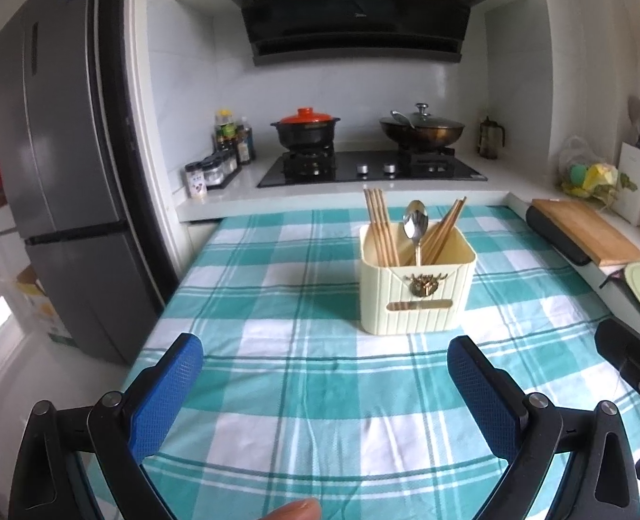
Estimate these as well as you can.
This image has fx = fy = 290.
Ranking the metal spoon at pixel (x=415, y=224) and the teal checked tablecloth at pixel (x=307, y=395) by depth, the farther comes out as the metal spoon.
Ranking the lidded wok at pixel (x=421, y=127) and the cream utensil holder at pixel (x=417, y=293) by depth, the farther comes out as the lidded wok.
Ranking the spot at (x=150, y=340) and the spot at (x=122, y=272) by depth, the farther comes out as the spot at (x=122, y=272).
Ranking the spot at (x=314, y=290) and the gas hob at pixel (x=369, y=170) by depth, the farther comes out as the gas hob at pixel (x=369, y=170).
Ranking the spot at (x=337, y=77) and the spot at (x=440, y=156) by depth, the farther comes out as the spot at (x=337, y=77).
